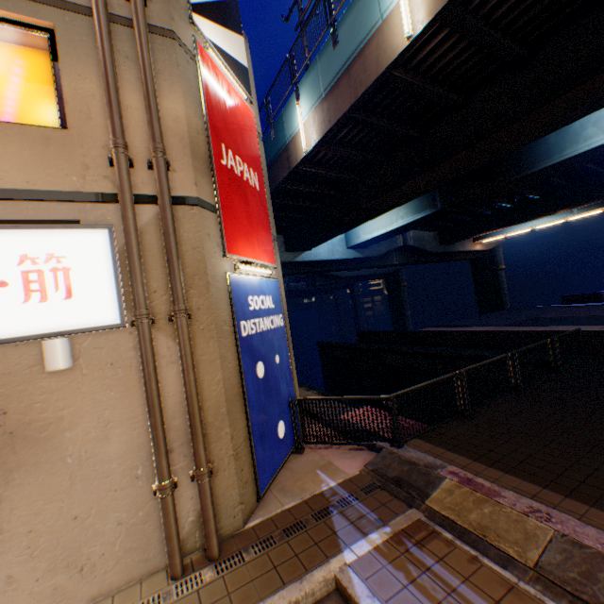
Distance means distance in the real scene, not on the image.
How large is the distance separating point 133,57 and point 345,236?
2014 centimetres

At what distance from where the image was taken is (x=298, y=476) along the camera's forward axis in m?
6.59

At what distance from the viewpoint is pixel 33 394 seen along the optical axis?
4090 mm

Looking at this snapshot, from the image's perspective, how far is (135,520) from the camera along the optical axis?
4.50 metres

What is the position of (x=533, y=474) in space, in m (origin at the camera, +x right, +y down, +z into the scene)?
(4.02, 2.99, 5.25)

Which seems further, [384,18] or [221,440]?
[384,18]

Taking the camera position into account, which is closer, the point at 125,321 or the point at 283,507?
the point at 125,321

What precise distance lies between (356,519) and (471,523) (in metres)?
1.73

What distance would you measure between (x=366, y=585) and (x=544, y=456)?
167 inches

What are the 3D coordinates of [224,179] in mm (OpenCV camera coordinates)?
(-1603, -2517, 6219)

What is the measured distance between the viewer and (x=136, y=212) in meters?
4.59

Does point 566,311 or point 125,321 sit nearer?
point 125,321

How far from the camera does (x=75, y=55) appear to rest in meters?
4.65

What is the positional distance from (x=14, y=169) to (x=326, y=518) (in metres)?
7.14

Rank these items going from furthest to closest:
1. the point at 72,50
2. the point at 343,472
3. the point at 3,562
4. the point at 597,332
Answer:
1. the point at 597,332
2. the point at 343,472
3. the point at 72,50
4. the point at 3,562

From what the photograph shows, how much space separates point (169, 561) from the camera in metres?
4.38

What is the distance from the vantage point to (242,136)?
740 centimetres

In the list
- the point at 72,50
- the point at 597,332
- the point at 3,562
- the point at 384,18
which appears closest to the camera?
the point at 3,562

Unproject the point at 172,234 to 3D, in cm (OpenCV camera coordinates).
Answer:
(-203, -106, 473)

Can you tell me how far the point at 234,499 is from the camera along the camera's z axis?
17.0 ft

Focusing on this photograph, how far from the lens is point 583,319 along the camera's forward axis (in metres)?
19.9

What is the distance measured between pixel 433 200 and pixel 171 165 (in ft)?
50.9

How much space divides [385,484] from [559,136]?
14338mm
